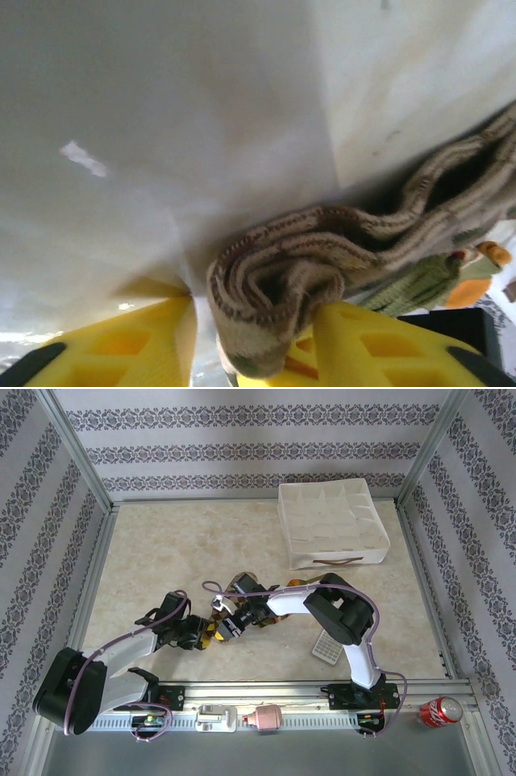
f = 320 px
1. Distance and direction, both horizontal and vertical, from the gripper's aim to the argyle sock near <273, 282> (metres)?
right: 0.005 and up: 0.015
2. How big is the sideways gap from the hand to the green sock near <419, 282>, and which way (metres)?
right: 0.103
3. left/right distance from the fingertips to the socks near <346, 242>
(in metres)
right: 0.024
